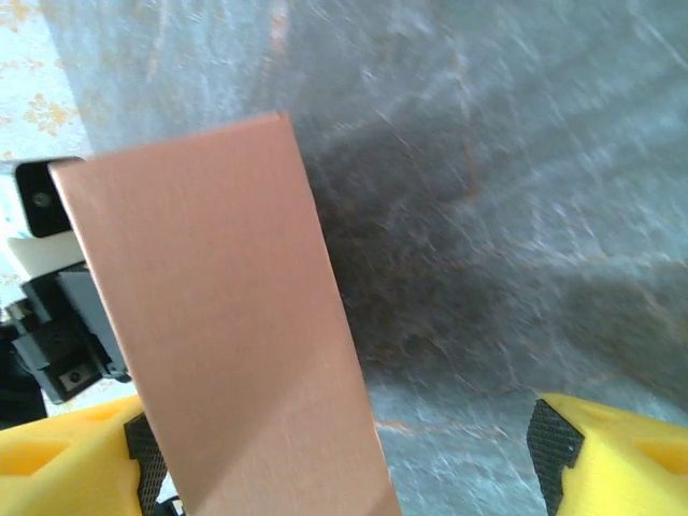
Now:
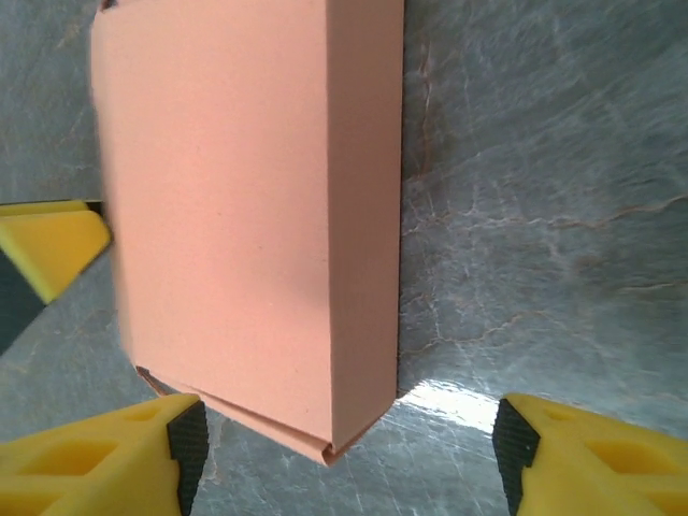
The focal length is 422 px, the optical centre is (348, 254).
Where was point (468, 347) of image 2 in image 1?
hidden
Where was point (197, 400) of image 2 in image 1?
on the gripper
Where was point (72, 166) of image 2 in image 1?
hidden
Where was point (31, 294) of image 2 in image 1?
moved
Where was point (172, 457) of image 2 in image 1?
on the gripper
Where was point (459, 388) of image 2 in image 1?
hidden
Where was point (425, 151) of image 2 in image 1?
[469, 169]
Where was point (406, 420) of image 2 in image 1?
[493, 460]
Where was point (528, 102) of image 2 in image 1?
[593, 99]
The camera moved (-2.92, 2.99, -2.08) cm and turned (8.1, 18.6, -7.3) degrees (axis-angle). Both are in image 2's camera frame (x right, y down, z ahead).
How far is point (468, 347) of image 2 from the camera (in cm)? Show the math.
In image 1: hidden, so can't triangulate
Depth ≈ 13.9 cm
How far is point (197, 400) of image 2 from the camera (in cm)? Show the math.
In image 1: it moves with the camera, so can't triangulate
Depth ≈ 8.8 cm
